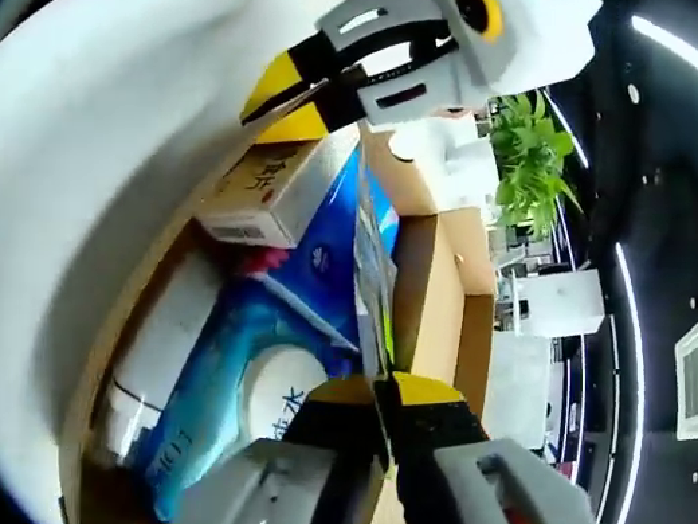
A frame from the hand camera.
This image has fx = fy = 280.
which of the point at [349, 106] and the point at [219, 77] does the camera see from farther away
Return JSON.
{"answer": "point at [219, 77]"}

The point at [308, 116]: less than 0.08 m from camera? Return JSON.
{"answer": false}

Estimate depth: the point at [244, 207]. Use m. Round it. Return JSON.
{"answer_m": 0.13}

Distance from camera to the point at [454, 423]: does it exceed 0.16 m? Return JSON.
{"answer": false}

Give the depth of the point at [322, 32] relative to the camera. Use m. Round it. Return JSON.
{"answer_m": 0.11}

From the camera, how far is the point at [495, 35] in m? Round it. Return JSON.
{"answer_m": 0.07}

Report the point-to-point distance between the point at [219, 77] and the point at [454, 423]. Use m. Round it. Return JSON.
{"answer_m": 0.25}

